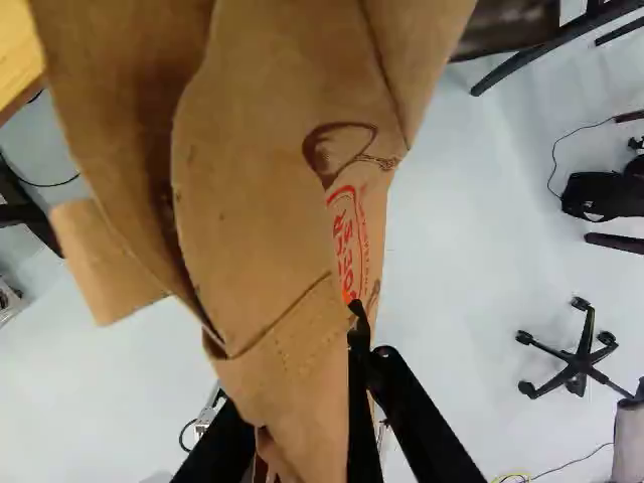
In this image, is pixel (115, 379) over 2000 mm away from the camera?
A: No
B: Yes
Answer: A
What distance is pixel (438, 128) from the camera at?
A: 1051 mm
B: 483 mm
Answer: A
What's the distance from my viewpoint to pixel (65, 307)?
A: 2091 mm
B: 7927 mm
C: 4071 mm
D: 1074 mm
Answer: D
What's the depth of pixel (193, 386) in this frame?
A: 1227 mm
B: 745 mm
Answer: A
For this image, determine the depth of pixel (432, 170).
A: 1092 mm
B: 2209 mm
Answer: A
I want to know how far pixel (129, 377) is from the camera.
A: 653 mm
B: 361 mm
C: 2134 mm
D: 1181 mm
Answer: D
